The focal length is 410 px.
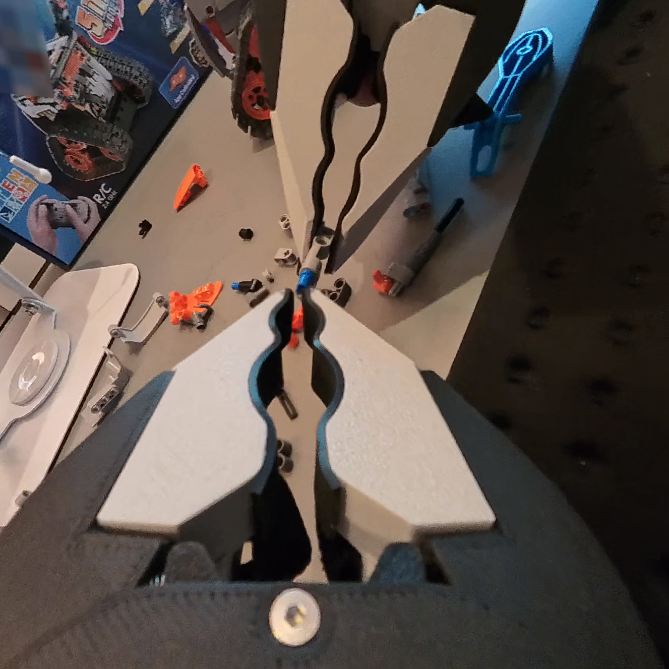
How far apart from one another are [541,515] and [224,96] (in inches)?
19.24

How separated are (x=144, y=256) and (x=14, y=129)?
17.7 centimetres

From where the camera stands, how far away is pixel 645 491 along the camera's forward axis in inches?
4.69

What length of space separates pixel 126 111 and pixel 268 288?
0.33 meters

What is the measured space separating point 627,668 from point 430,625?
0.02 m

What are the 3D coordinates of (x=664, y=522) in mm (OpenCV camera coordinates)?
(85, 49, 115)

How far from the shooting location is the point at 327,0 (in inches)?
5.44

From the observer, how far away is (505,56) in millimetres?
241

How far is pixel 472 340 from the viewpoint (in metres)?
0.16

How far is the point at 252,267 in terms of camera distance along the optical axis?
27.6 cm

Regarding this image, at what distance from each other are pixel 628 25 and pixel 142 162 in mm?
438

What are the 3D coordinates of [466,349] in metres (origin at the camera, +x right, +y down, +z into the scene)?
(0.050, 0.005, 0.163)

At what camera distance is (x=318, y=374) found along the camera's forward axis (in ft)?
0.34

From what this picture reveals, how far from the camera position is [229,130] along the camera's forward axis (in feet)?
1.26

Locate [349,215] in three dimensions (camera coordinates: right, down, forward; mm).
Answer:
(5, -49, 166)

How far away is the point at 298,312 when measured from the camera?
22.3 cm

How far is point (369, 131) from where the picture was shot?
0.28m

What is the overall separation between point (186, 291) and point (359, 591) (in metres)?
0.28
